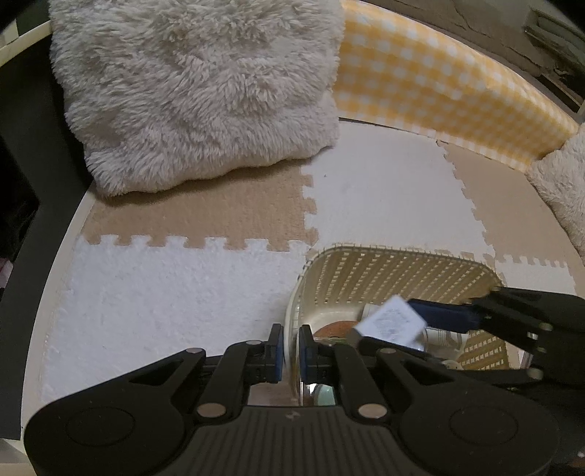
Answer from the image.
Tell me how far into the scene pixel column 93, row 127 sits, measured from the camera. About 21.1 centimetres.
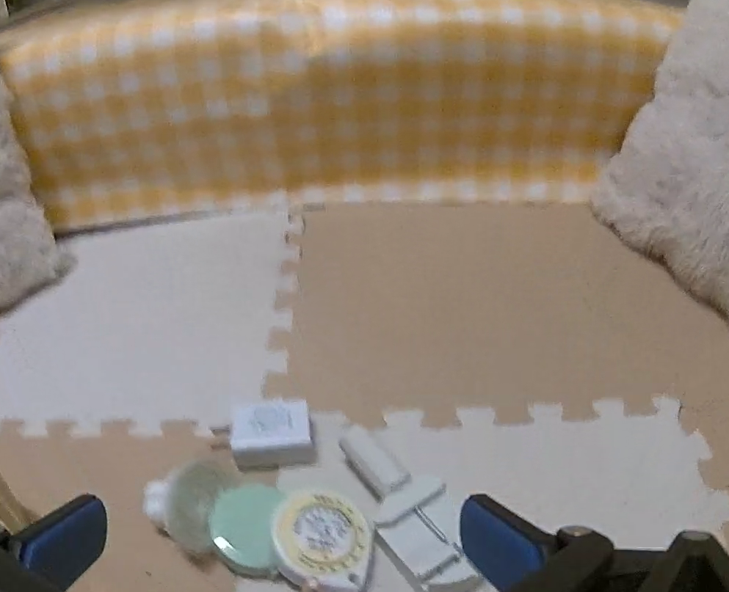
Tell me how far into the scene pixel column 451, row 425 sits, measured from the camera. About 33.0 centimetres.
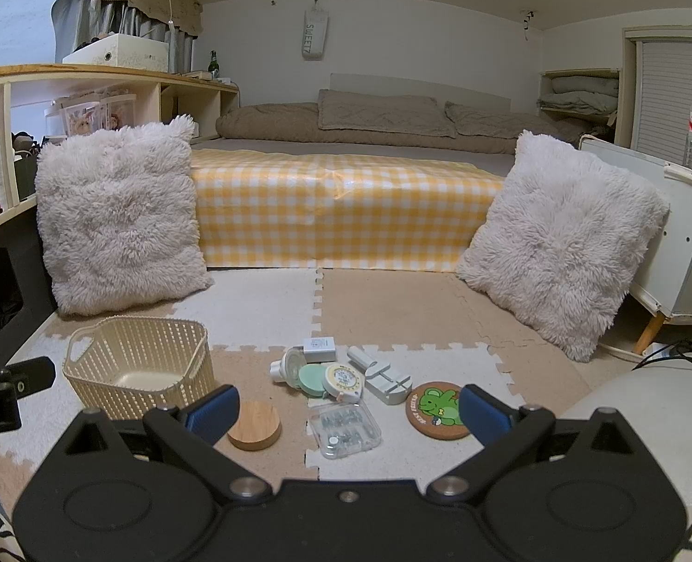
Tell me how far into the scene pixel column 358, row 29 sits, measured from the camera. About 168.1 centimetres.
